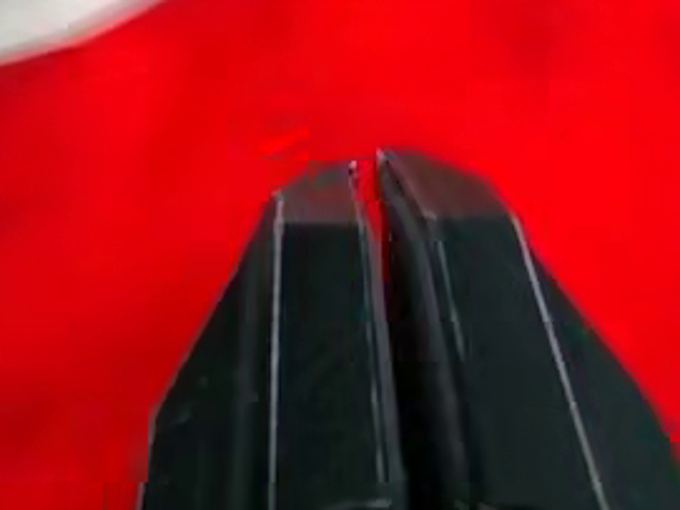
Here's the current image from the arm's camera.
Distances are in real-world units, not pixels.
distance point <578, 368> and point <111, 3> roughly 0.179 m
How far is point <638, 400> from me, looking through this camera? roughly 0.067 m
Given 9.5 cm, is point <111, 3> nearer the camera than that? no
